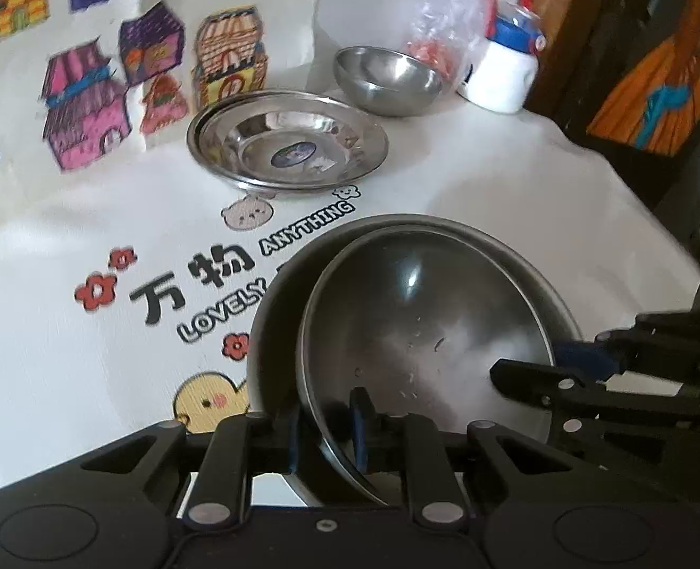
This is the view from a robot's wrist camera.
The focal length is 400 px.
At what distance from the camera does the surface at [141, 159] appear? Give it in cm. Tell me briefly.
The camera sees the surface at [141, 159] at a depth of 31.6 cm.
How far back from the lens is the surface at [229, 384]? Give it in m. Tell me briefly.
The surface at [229, 384] has a depth from the camera of 0.216 m.
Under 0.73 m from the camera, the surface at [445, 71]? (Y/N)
Y.
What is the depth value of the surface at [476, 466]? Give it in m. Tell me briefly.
The camera is separated from the surface at [476, 466] by 0.084 m.
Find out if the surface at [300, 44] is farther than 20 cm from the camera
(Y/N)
Y.
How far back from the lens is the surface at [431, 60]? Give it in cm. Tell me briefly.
The estimated depth of the surface at [431, 60] from the camera is 44.3 cm.
